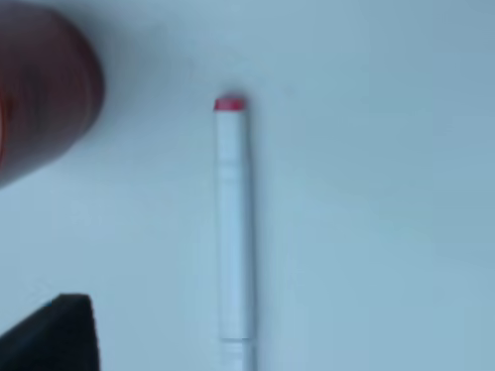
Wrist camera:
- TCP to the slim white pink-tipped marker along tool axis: 150 mm
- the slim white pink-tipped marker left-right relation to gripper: left
